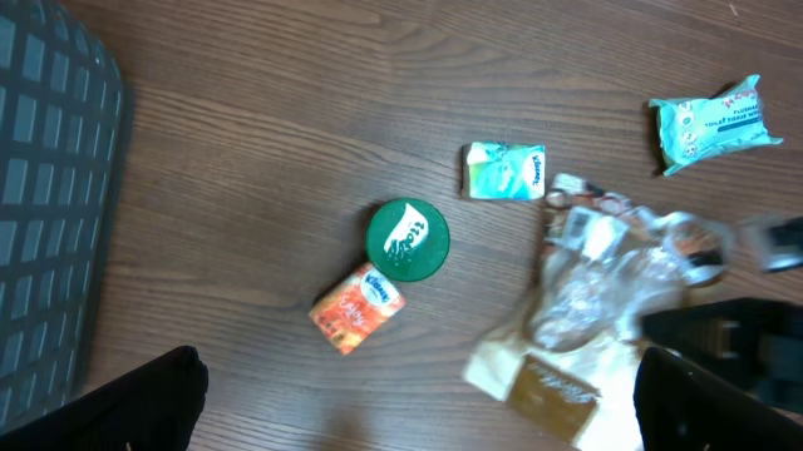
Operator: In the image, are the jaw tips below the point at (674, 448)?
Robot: No.
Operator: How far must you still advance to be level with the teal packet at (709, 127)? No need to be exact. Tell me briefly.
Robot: 323mm or so.
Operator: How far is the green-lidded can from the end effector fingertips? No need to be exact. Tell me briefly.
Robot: That's about 213mm.
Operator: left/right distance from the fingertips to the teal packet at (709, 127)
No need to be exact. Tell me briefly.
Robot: Just about 297mm to the right.
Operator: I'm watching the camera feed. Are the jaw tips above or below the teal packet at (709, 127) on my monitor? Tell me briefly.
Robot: The jaw tips appear below the teal packet at (709, 127) in the shot.
